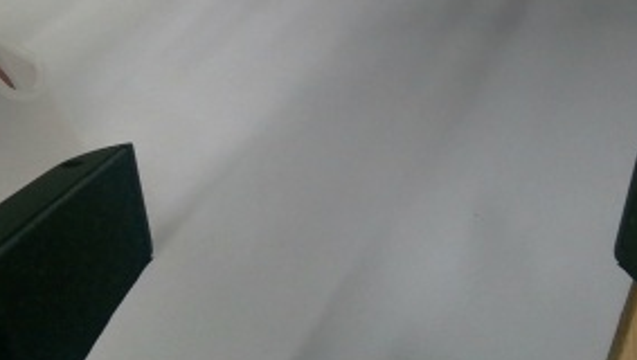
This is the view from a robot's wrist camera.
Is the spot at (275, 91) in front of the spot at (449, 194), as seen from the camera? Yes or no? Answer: No
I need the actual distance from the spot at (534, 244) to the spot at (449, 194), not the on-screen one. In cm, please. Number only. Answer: 3.2
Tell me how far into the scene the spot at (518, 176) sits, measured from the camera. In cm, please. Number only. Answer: 16.8
